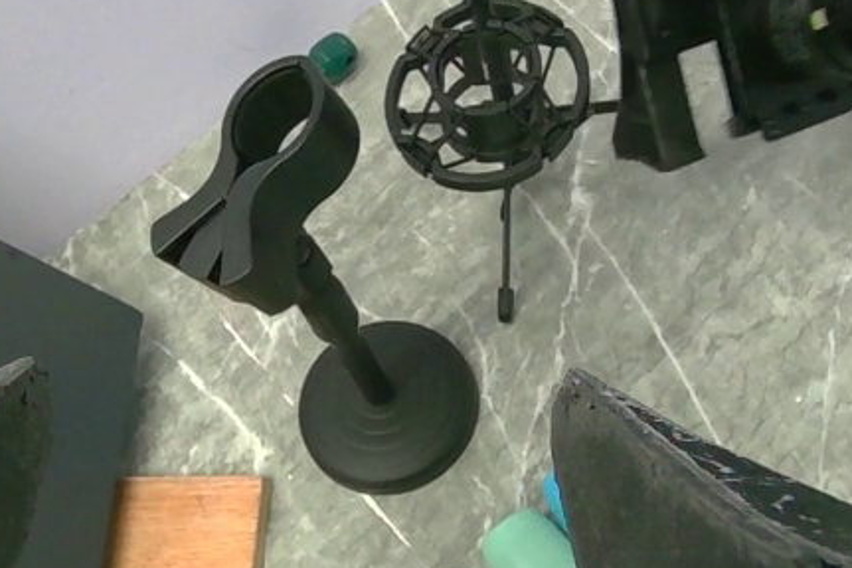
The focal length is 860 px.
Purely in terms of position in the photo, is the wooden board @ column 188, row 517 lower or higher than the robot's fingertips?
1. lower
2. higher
1
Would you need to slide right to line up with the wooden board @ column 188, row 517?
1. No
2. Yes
1
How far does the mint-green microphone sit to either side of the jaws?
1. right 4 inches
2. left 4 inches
1
